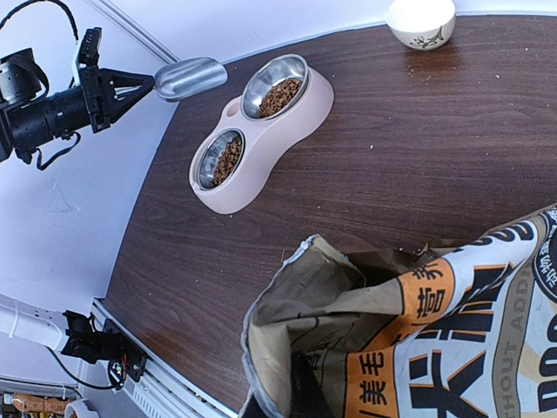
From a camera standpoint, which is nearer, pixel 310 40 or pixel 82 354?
pixel 82 354

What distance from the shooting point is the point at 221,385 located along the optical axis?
37.8cm

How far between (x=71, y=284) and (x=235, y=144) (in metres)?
0.561

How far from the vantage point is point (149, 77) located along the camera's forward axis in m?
0.354

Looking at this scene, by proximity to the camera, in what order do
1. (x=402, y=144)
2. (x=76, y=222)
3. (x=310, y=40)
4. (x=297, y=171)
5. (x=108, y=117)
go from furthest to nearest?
(x=76, y=222) → (x=310, y=40) → (x=297, y=171) → (x=402, y=144) → (x=108, y=117)

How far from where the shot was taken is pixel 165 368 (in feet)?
1.463

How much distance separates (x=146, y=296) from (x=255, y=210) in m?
0.306

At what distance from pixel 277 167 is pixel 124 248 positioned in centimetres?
45.8

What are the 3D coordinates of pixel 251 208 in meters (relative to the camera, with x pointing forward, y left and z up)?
(0.474, 0.051, -0.002)

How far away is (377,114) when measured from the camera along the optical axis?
0.409m

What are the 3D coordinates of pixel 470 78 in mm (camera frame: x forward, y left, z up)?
(342, -273, 187)

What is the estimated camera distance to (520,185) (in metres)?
0.264

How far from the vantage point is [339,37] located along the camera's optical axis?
0.524m

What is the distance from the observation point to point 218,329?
41.9 cm

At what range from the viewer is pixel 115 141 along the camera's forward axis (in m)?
0.693

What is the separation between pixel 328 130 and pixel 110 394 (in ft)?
2.375

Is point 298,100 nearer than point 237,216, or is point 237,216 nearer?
point 298,100

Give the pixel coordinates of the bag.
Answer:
[435,348]
